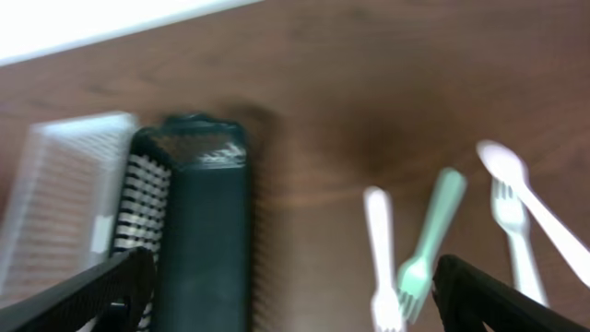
If you push the white handle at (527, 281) toward the centre of the photo, on which side of it are you, right or left?
right
Where would the white handle land, bottom or top, once the image is given a quarter-turn counterclockwise?
top
